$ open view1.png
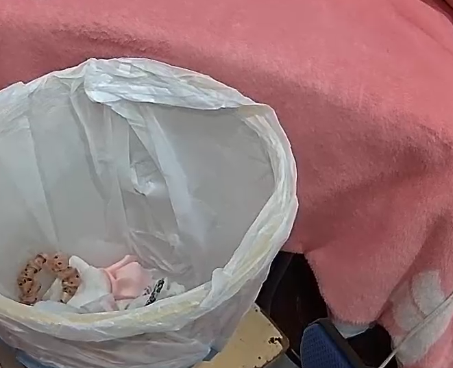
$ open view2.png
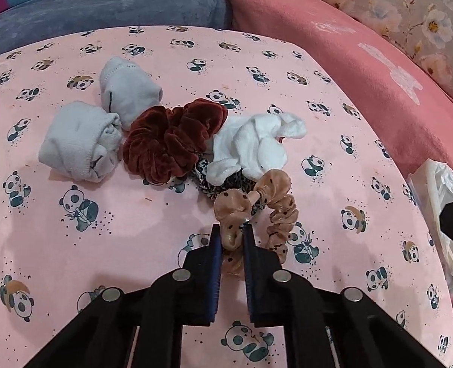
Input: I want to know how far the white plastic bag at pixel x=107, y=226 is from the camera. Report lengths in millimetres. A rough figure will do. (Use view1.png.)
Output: Its depth is about 444 mm.
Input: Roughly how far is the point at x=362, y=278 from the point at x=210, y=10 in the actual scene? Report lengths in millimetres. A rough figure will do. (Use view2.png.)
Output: They're about 706 mm apart.
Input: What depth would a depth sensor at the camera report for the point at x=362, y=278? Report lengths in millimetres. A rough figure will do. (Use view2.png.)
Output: Looks like 170 mm.
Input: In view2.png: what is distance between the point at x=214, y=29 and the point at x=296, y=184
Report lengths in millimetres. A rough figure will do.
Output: Estimated: 321 mm.
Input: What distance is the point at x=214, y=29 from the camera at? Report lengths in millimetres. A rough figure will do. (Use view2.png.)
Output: It's roughly 346 mm from the lens.
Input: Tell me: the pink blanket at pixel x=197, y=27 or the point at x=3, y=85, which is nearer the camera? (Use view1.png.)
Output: Going with the pink blanket at pixel x=197, y=27.
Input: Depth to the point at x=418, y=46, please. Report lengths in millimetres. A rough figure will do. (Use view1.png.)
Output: Around 406 mm.
